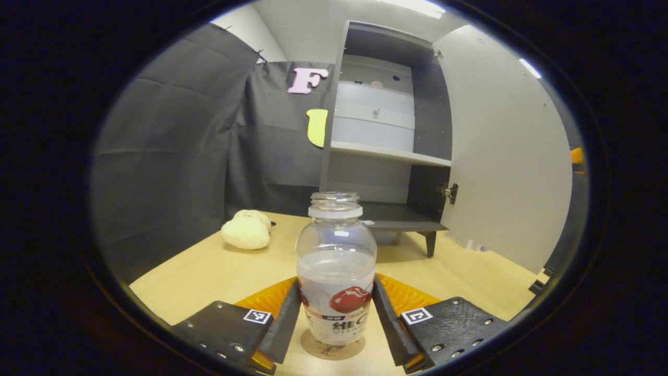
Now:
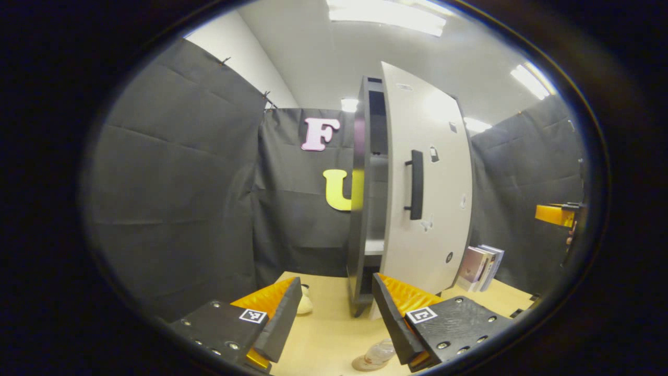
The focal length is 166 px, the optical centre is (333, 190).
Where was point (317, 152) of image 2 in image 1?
[302, 95]
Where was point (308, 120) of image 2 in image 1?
[297, 69]
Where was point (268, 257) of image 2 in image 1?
[240, 196]
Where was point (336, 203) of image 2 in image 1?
[317, 140]
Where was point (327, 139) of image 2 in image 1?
[314, 84]
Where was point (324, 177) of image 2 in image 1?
[308, 116]
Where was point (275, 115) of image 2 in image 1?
[265, 67]
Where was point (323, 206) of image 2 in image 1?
[304, 142]
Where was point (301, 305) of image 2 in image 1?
[254, 228]
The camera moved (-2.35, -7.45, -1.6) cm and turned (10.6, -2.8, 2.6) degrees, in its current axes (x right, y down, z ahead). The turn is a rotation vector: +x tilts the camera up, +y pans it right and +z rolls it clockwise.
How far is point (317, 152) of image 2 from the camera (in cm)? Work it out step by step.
In image 1: (302, 95)
Lens distortion: too large to triangulate
Depth by eye ≈ 35.5 cm
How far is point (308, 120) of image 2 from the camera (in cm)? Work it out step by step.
In image 1: (297, 69)
Lens distortion: too large to triangulate
Depth by eye ≈ 38.1 cm
